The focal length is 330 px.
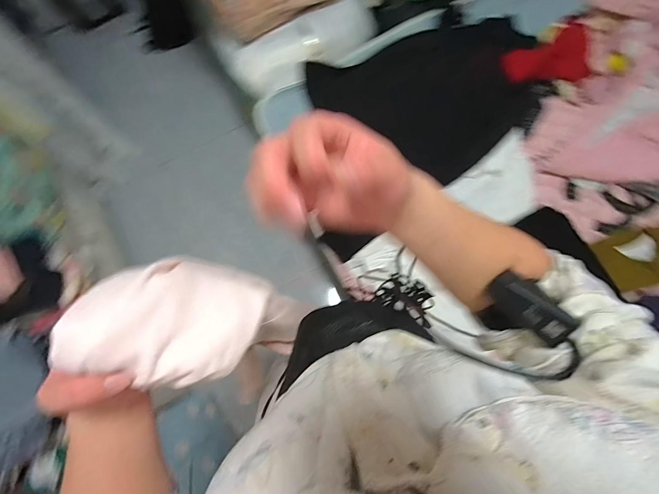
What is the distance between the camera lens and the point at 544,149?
1010mm

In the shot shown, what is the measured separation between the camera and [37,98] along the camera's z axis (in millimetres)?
1218

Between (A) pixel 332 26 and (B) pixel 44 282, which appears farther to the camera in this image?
(A) pixel 332 26

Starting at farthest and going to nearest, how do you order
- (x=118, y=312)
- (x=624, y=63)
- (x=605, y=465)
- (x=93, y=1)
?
1. (x=93, y=1)
2. (x=624, y=63)
3. (x=118, y=312)
4. (x=605, y=465)

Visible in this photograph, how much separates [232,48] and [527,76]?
0.928m

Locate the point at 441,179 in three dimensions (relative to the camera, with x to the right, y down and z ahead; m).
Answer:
(0.317, -0.189, 0.933)

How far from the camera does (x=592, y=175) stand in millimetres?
1033

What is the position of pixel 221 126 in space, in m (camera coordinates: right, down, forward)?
(-0.626, -0.698, 1.914)

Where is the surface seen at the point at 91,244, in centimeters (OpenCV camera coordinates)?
(-83.3, -0.9, 115.7)

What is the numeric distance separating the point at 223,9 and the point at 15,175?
2.495ft

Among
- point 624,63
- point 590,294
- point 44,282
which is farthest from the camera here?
point 624,63

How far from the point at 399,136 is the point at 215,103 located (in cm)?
138.1

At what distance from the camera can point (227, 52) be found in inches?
41.33

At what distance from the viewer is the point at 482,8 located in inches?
42.98

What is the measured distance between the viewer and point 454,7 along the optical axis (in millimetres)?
1091

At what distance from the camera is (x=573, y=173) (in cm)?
104.0

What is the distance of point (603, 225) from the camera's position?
3.154 ft

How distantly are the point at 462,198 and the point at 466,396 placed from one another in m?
0.801

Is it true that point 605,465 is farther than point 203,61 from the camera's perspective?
No

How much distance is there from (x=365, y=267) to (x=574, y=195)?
0.666 metres

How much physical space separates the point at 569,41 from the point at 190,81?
1739 millimetres

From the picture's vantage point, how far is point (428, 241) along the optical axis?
29.3cm

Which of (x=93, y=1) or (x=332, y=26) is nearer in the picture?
(x=332, y=26)
